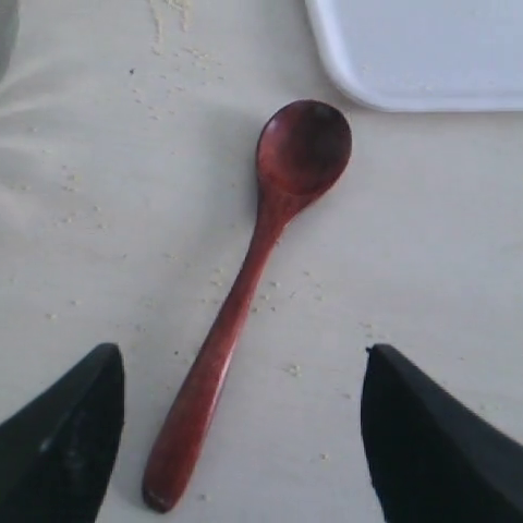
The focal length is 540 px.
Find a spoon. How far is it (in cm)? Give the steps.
Location: (303, 147)
Edges: (147, 462), (326, 104)
Size in pixels = sqrt((326 - 147)**2 + (462 - 104)**2) = 400 px
True size ~ 17.6 cm
Depth = focal length * true size / size in pixels = 540 * 17.6 / 400 = 23.8 cm
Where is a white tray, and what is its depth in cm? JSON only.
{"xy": [398, 55], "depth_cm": 30.8}
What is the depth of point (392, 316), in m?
0.231
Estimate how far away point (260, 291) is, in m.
0.229
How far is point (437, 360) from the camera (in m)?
0.224
